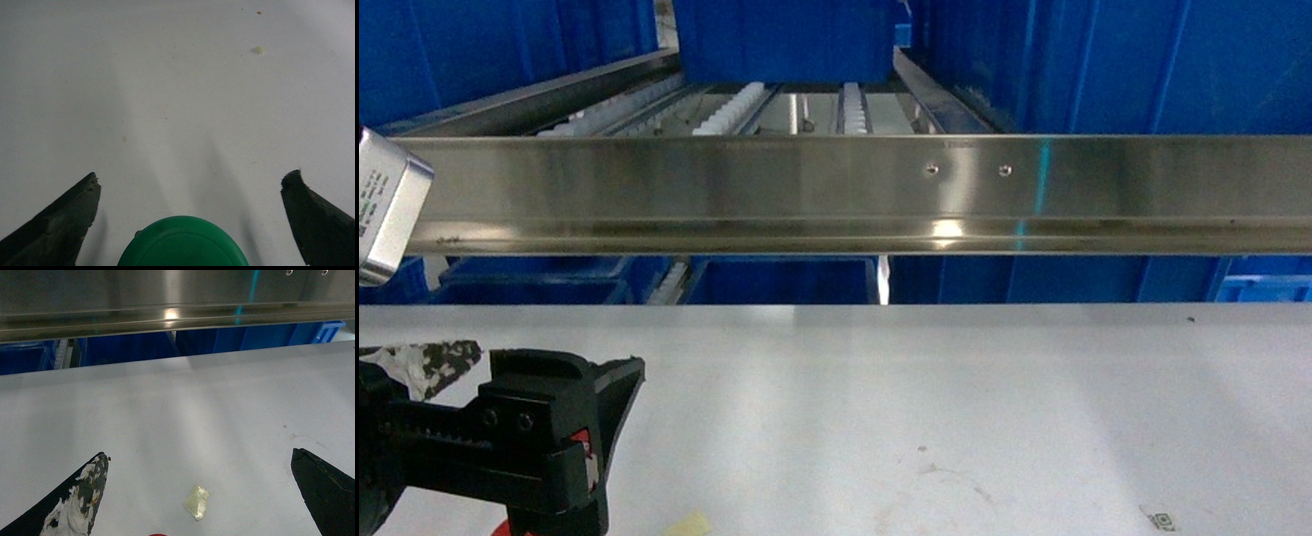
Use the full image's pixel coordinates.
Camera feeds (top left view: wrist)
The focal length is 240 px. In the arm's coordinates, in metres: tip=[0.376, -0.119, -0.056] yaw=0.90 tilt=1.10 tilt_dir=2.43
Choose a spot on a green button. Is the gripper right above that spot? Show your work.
Green button: pixel (182, 241)
Where the gripper would land: (177, 208)
Offset right in the picture ≈ -0.005 m (measured in the arm's xy plane; from this camera angle, the point appears right of the landing spot)
Offset up in the picture ≈ -0.026 m
Picture right, in the arm's axes = (cos(yaw), sin(yaw)) = (cos(0.90), sin(0.90)) = (0.622, 0.783)
Picture up, in the arm's axes = (-sin(yaw), cos(yaw)) = (-0.783, 0.622)
Move = offset right * picture right + offset up * picture up = -0.005 * (0.622, 0.783) + (-0.026) * (-0.783, 0.622) = (0.017, -0.020) m
Target = tip + move = (0.376, -0.119) + (0.017, -0.020) = (0.393, -0.139) m
Length of the move = sqrt(0.017^2 + (-0.020)^2) = 0.026 m
Lined up (within 0.02 m)? 0.026 >= 0.02, so no
